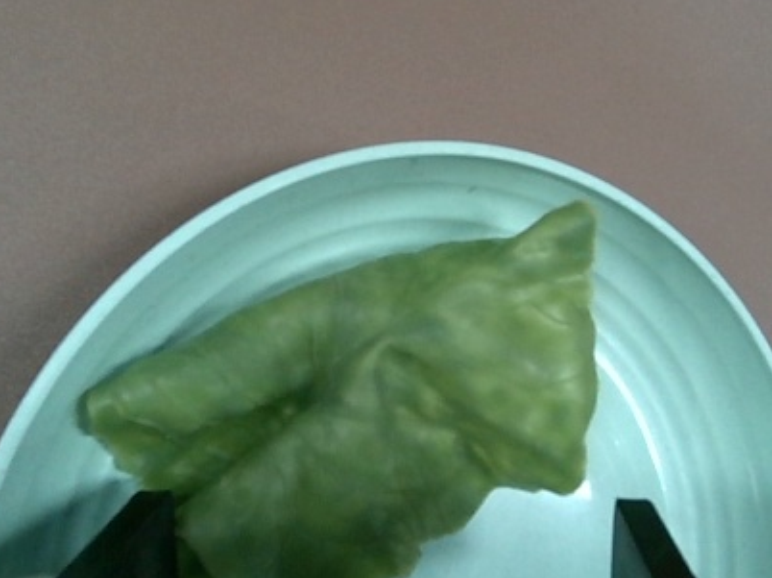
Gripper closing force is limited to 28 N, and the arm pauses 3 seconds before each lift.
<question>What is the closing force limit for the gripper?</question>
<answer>28 N</answer>
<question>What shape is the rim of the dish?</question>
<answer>Round</answer>
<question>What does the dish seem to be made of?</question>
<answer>Probably plastic</answer>
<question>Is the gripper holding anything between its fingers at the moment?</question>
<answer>No, nothing is gripped</answer>
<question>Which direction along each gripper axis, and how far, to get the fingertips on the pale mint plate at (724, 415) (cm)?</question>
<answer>8.7 cm to the right / 1.5 cm up / 3.9 cm forward</answer>
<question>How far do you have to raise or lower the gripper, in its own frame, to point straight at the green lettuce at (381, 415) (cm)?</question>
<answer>2.9 cm up</answer>
